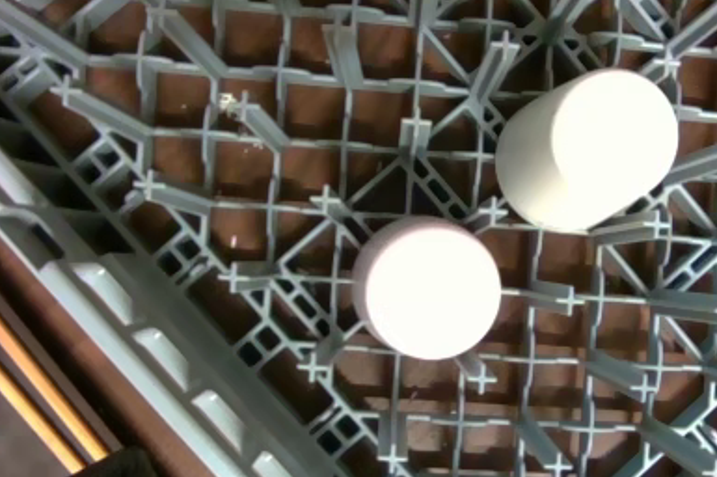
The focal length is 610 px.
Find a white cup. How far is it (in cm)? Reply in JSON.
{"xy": [587, 142], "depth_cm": 25.7}
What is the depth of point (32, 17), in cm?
28.0
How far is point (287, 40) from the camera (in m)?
0.339
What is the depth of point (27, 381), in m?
0.341
